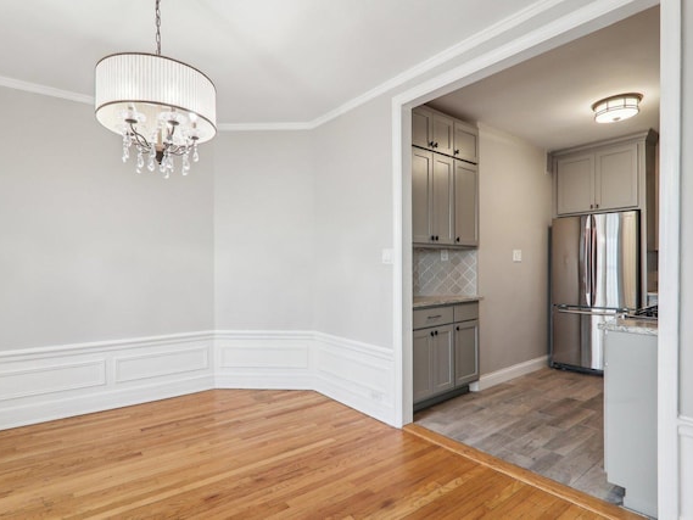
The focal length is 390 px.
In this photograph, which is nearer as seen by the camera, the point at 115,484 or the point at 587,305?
the point at 115,484

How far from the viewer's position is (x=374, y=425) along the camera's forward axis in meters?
2.99

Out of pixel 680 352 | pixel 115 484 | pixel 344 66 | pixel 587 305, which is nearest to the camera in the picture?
pixel 680 352

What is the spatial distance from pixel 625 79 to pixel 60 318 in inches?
191

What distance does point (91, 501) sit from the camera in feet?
6.61

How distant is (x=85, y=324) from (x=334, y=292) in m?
2.12

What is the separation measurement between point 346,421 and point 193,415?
1261mm

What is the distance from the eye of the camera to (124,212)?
3.36m

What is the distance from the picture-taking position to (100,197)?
10.7 feet

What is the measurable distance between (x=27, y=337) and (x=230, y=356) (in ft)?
5.38

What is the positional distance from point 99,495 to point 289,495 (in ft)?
3.39

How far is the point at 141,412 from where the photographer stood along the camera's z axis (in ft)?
10.5

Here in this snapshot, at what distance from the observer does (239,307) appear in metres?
3.85

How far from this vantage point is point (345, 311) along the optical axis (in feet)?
11.4

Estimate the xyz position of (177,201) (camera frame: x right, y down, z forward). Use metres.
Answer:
(-1.61, -0.55, 3.62)

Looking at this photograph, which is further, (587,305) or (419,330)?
(587,305)

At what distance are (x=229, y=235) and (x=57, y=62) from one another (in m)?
1.85

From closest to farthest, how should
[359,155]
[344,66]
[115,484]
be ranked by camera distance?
[115,484] → [344,66] → [359,155]

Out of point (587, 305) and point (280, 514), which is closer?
point (280, 514)

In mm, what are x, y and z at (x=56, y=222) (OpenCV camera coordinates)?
(-2343, -305, 3065)

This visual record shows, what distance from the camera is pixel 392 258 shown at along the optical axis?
2995mm

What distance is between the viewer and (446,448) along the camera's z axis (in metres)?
2.62

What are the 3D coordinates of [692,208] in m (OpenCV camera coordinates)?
(1.47, -0.22, 1.69)
